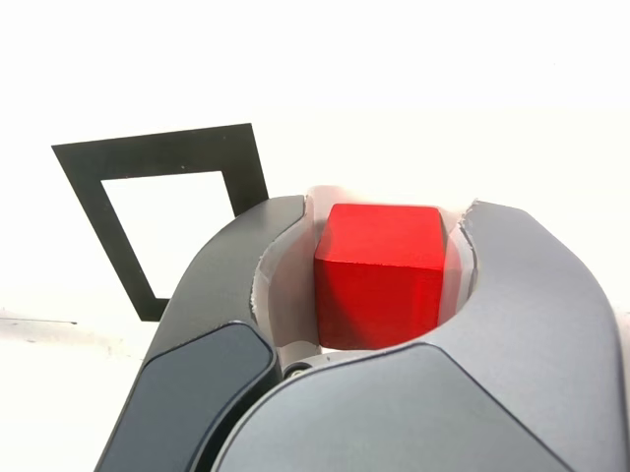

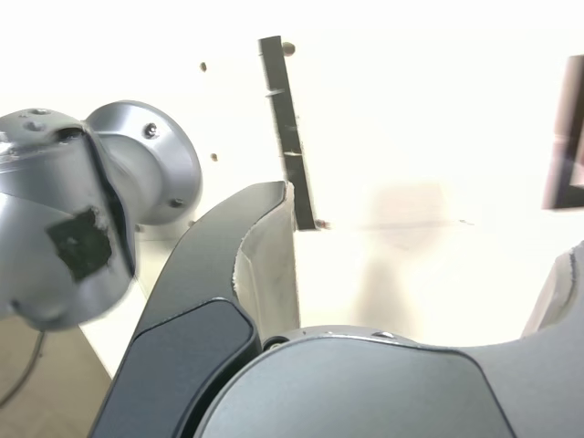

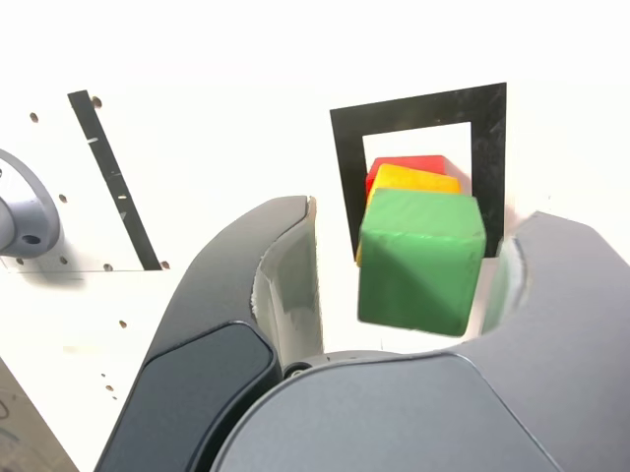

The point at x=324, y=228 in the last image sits 269 mm from the camera.
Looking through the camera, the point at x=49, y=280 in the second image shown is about 189 mm away.
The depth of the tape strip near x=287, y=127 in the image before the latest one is 264 mm.
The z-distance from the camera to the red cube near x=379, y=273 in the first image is 114 mm.
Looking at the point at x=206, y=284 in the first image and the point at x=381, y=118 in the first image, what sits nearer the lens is the point at x=206, y=284 in the first image.
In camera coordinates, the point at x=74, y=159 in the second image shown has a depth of 188 mm.
